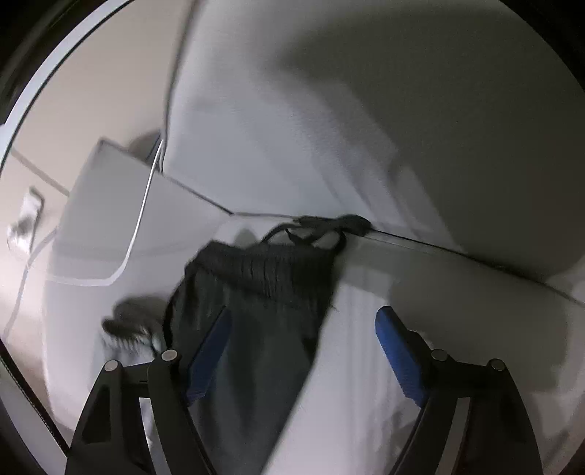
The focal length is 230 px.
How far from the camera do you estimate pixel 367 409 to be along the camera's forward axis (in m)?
0.13

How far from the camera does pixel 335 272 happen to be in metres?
0.21

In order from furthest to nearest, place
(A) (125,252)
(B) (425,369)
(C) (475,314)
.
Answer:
(A) (125,252) > (C) (475,314) > (B) (425,369)

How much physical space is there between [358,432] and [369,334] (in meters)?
0.08

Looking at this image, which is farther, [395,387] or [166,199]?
[166,199]

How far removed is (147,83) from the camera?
0.47 metres

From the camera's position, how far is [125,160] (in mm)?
365

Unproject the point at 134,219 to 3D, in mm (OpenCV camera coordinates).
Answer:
(-357, -62, 397)

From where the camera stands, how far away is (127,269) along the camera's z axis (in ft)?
1.31

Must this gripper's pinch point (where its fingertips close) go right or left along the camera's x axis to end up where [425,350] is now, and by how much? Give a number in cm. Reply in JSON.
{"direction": "right", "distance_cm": 5.0}

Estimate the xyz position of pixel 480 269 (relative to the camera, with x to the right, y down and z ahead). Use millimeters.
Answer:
(143, 16, 130)

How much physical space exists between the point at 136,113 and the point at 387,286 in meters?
0.78

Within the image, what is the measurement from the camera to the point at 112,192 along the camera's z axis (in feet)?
1.19

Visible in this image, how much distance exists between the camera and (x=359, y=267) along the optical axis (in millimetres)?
202

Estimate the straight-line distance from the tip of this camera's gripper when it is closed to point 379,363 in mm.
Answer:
83

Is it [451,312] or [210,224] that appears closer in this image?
[451,312]

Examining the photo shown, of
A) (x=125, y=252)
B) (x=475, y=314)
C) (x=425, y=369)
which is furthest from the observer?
(x=125, y=252)

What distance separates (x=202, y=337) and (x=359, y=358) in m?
0.13

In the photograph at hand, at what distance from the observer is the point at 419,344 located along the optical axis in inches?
3.02

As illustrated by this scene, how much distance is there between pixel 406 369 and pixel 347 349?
0.343ft

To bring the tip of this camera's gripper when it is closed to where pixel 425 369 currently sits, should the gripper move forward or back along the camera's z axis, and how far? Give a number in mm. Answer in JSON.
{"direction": "back", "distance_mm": 67}

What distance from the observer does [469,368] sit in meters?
0.06

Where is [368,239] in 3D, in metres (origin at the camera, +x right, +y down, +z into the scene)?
(0.070, -0.008, 0.210)

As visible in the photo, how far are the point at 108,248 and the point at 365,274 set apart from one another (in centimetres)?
51.4

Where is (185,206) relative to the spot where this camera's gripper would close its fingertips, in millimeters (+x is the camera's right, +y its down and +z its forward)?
(-248, -130, 323)

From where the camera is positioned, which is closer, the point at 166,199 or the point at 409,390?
the point at 409,390

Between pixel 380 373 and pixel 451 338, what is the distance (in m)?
0.06
